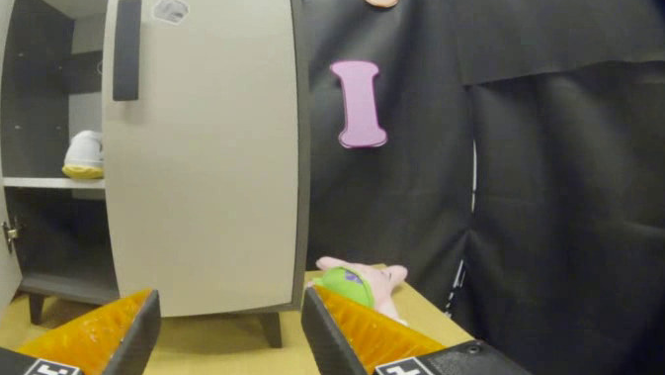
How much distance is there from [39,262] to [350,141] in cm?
90.7

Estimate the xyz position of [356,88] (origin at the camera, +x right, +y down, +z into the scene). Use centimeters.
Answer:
(9.1, -34.6, 96.7)

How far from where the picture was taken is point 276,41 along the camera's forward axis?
36.3 cm

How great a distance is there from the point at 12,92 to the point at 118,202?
1.273 ft

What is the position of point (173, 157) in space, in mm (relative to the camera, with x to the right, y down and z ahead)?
(-181, -39, 330)

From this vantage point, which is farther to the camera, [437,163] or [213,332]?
[437,163]

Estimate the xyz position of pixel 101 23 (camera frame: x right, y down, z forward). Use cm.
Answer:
(-55.3, -49.3, 55.0)

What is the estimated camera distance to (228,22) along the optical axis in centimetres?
33.2

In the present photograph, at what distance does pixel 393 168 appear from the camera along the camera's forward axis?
1.04 meters

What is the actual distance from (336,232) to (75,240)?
0.76 m

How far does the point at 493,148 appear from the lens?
0.97 metres

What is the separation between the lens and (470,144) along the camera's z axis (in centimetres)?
108.6

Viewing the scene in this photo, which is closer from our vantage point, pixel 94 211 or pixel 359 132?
pixel 94 211

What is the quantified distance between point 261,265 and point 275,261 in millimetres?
19

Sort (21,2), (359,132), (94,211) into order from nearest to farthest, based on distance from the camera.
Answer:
(21,2)
(94,211)
(359,132)

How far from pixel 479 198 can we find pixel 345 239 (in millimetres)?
518

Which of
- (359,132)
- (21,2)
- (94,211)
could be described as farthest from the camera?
(359,132)

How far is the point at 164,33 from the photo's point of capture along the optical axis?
29.8cm

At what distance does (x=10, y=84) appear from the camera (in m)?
0.32

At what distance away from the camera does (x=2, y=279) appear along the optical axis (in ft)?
0.98

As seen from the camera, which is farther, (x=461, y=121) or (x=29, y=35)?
(x=461, y=121)

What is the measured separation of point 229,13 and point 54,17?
53.5cm

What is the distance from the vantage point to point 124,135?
0.982 ft
